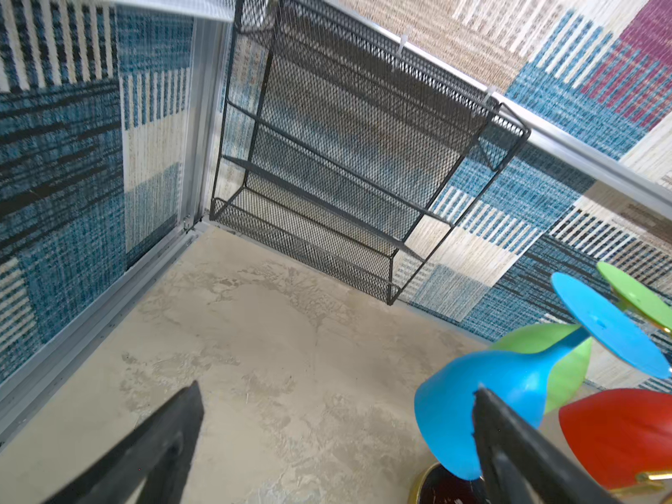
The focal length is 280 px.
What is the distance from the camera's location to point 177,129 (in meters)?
0.452

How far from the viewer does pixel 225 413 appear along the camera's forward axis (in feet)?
1.123

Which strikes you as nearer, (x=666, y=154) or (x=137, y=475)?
(x=137, y=475)

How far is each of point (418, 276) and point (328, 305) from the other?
0.217 m

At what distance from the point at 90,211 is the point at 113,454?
38.8cm

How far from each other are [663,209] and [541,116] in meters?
0.222

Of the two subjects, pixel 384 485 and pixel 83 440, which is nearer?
pixel 83 440

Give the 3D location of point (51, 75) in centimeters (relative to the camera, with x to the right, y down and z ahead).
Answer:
(-25.1, -14.6, 24.4)

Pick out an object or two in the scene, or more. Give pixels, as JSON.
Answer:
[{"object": "blue glass", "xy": [467, 404]}]

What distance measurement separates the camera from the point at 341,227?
0.545 m

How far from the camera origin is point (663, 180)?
0.444m

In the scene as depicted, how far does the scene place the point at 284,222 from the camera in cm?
53.8

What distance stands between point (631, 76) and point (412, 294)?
0.469m

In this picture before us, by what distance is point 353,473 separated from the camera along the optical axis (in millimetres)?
352

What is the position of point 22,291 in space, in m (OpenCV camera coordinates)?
(-0.332, 0.039, 0.299)

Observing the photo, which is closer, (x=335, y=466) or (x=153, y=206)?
(x=335, y=466)

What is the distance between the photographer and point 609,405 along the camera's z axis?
309mm

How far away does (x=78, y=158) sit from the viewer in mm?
301
